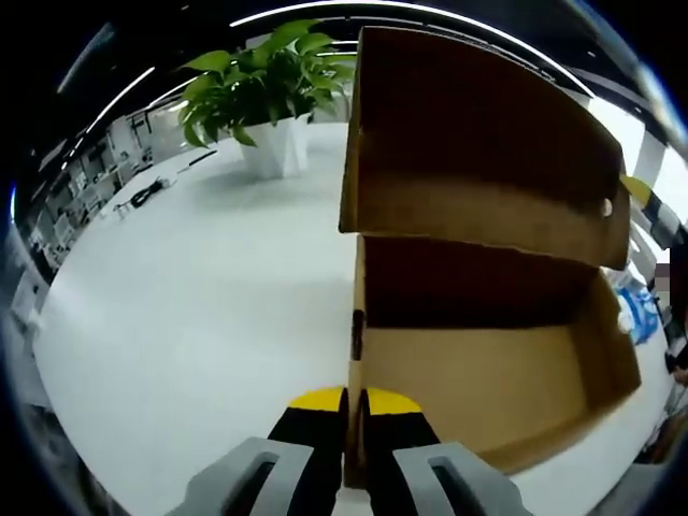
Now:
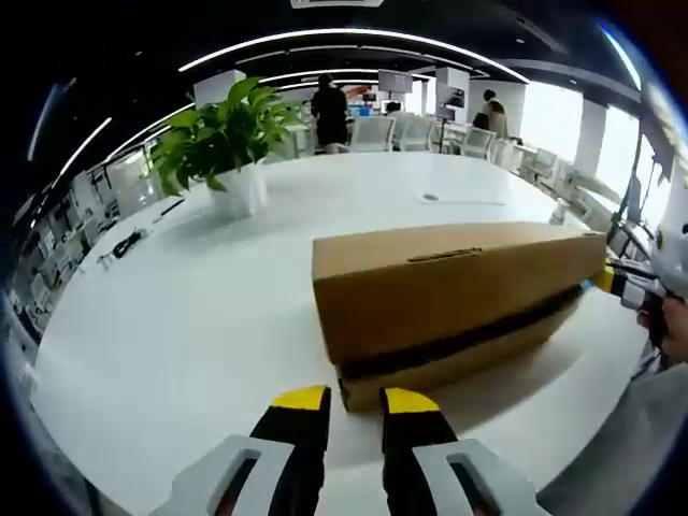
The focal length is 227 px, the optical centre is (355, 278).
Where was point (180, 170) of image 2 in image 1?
[208, 119]
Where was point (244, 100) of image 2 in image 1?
[290, 47]
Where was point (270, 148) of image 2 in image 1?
[316, 104]
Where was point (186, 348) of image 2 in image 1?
[178, 334]
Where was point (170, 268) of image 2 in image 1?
[182, 228]
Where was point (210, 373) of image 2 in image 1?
[199, 374]
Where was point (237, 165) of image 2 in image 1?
[272, 117]
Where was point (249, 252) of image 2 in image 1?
[273, 222]
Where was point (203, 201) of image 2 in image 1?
[233, 156]
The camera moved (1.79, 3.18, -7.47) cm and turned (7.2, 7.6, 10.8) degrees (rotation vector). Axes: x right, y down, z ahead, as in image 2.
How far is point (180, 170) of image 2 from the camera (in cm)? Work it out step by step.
Same point in image 1: (208, 119)
Lens distortion: too large to triangulate
Estimated depth: about 33.8 cm
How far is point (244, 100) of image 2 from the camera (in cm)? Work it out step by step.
Same point in image 1: (290, 47)
Lens distortion: too large to triangulate
Estimated depth: about 32.9 cm
